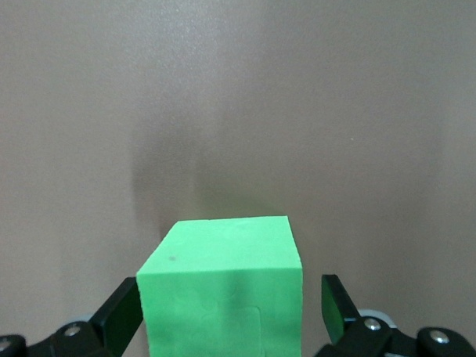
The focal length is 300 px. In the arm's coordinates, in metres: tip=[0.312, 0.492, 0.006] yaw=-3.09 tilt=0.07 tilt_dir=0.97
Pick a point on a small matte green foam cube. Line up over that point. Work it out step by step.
Small matte green foam cube: at (220, 284)
Where the gripper would land: (232, 280)
Offset right in the picture ≈ 0.001 m
Offset up in the picture ≈ 0.027 m
Picture right, in the arm's axes = (cos(yaw), sin(yaw)) = (cos(-3.09), sin(-3.09)) = (-0.999, -0.052)
Picture up, in the arm's axes = (-sin(yaw), cos(yaw)) = (0.052, -0.999)
Move = offset right × picture right + offset up × picture up = 0.001 × (-0.999, -0.052) + 0.027 × (0.052, -0.999) = (0.000, -0.027) m
New position = tip + move = (0.312, 0.492) + (0.000, -0.027) = (0.312, 0.465) m
Distance to move = √(0.000² + (-0.027)²) = 0.027 m
Lined up to begin with (within 0.02 m)? 0.027 ≥ 0.02, so no
